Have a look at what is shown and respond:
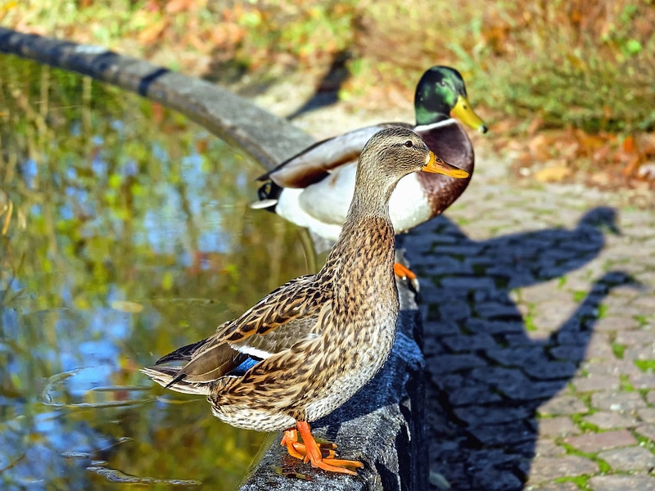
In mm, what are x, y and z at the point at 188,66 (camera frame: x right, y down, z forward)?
(-1419, -1830, 9262)

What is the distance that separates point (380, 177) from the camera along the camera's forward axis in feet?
8.42

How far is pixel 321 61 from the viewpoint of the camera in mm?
9213

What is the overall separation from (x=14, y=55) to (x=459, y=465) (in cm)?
558

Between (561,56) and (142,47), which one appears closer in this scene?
(561,56)

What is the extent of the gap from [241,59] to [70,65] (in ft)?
8.56

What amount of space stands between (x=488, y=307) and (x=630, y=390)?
96 cm

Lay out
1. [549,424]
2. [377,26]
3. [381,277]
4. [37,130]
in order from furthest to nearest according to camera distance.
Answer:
1. [377,26]
2. [37,130]
3. [549,424]
4. [381,277]

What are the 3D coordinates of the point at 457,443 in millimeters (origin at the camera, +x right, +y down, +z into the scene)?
(539, 823, 3797)

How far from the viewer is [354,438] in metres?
2.56

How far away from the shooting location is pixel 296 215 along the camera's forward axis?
4.20 metres

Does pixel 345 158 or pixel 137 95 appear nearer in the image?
pixel 345 158

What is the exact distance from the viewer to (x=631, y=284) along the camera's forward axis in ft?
16.4

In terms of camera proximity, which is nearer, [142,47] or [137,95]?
[137,95]

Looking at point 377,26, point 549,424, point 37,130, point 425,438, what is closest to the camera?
point 425,438

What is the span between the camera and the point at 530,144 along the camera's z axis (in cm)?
698

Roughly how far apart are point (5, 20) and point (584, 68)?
264 inches

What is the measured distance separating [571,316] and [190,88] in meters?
2.99

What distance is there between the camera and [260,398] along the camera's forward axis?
2437 millimetres

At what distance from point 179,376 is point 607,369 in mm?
2456

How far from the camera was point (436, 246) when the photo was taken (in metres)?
5.56

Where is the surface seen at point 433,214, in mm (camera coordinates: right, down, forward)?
(469, -136, 4042)

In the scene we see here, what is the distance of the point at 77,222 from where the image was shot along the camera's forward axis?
4.60 meters
